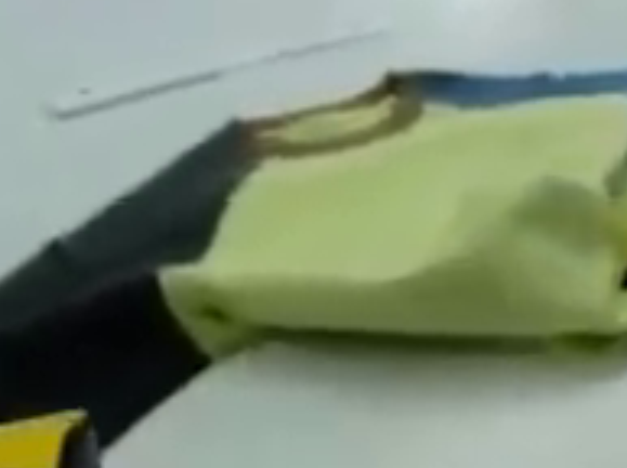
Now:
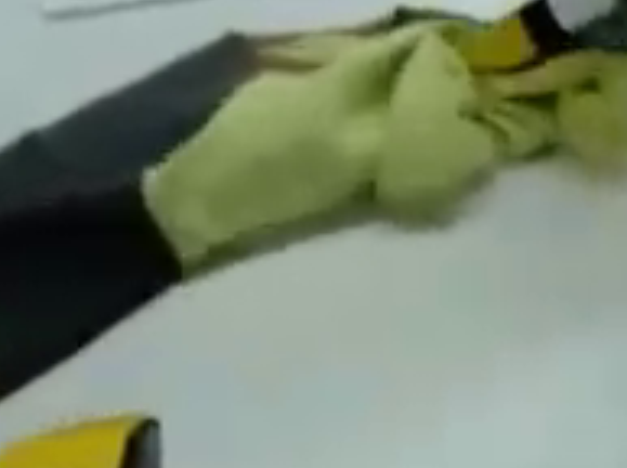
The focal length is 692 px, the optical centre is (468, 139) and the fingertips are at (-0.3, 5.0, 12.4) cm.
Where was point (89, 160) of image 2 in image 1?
[111, 263]
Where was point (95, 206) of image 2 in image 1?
[121, 307]
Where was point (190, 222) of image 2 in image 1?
[210, 317]
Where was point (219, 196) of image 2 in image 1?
[237, 287]
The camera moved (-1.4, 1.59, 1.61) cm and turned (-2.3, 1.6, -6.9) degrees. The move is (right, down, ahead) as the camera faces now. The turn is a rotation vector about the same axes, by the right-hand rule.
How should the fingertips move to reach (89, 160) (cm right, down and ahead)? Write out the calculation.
Same point in image 1: (111, 263)
Lens distortion: too large to triangulate
Depth by eye ≈ 27.8 cm
Right of the camera ≈ -17.1 cm
Down from the camera ≈ 1.0 cm
From the fingertips = (right, down, depth) - fingertips = (-17.1, 1.0, 27.8) - (-0.3, 5.0, 12.4) = (-16.8, -4.0, 15.4) cm
If I closed now, would that point be between the fingertips? no
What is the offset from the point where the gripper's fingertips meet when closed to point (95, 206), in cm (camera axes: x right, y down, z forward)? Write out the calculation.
Same point in image 1: (121, 307)
Lens distortion: too large to triangulate
Depth by eye ≈ 22.7 cm
Right of the camera ≈ -13.7 cm
Down from the camera ≈ 2.4 cm
From the fingertips = (right, down, depth) - fingertips = (-13.7, 2.4, 22.7) - (-0.3, 5.0, 12.4) = (-13.4, -2.6, 10.3) cm
If I closed now, would that point be between the fingertips? no
